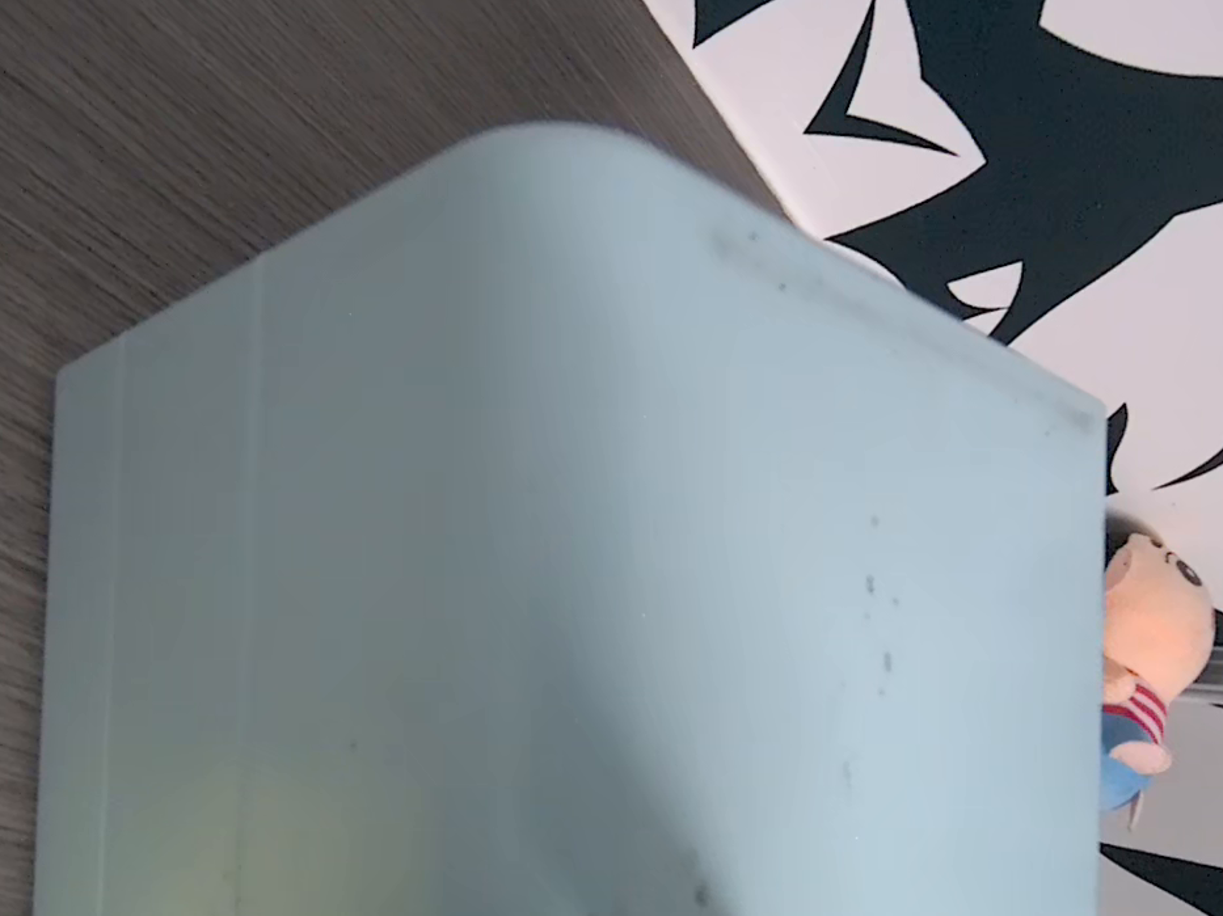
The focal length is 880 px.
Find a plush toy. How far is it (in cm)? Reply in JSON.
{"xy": [1156, 654], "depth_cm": 55.8}
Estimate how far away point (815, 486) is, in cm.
10.1
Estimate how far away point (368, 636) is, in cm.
8.6
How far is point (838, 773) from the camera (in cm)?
10.2
